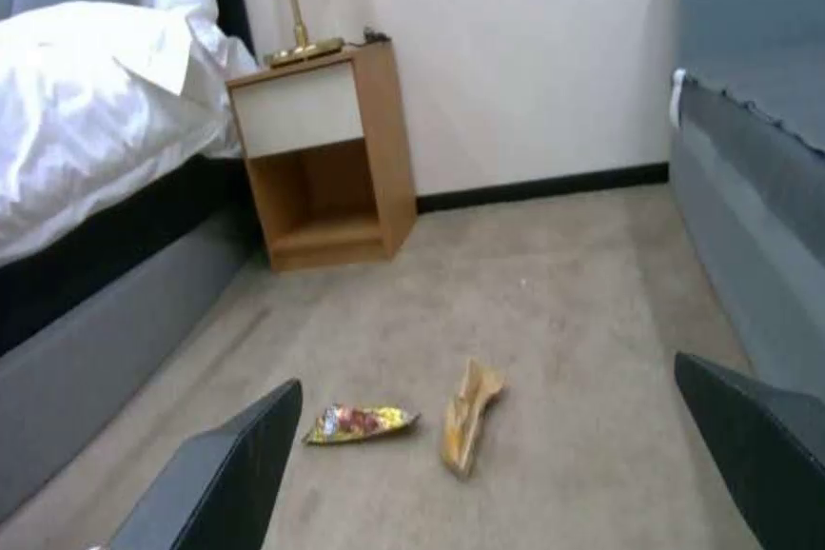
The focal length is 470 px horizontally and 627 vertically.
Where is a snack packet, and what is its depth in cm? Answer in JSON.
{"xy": [343, 423], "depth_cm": 81.5}
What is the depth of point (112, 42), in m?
1.018
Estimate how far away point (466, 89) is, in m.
1.476
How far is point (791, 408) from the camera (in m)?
0.094
